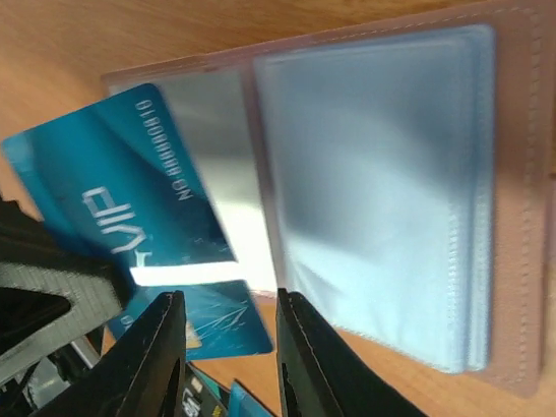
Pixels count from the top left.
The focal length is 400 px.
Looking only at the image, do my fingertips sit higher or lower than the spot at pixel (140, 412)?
In the image, the fingertips appear higher than the spot at pixel (140, 412).
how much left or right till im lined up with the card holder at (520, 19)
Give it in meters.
The TCP must translate sideways to align with the card holder at (520, 19), by 0.063 m right.
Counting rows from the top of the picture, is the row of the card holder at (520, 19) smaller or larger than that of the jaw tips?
The row number is smaller for the card holder at (520, 19).
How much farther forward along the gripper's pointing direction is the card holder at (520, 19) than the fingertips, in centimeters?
Ignoring sideways offset, the card holder at (520, 19) is ahead of the fingertips along the gripper's pointing direction by 2.2 cm.
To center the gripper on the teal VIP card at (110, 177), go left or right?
The teal VIP card at (110, 177) lies to the gripper's left.
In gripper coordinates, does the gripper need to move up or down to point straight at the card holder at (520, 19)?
In the gripper's own frame, pointing straight at the card holder at (520, 19) requires the gripper to move up.
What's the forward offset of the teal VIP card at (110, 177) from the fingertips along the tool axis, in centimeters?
Only counting the approach direction, the teal VIP card at (110, 177) is forward of the fingertip plane by 2.6 cm.
